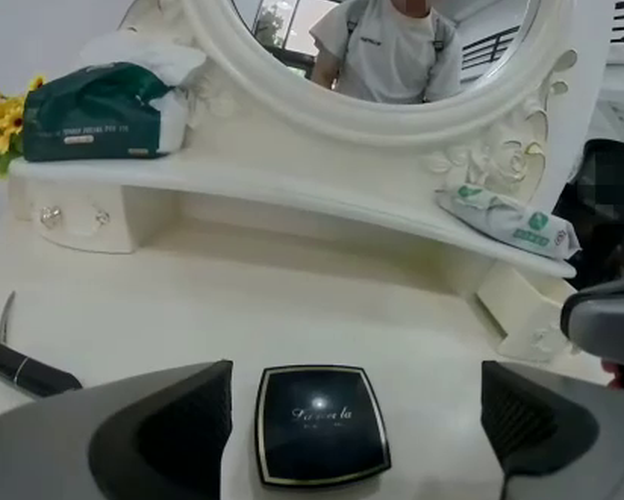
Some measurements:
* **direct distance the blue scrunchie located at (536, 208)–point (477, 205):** not in this picture
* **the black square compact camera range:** 10.0 cm
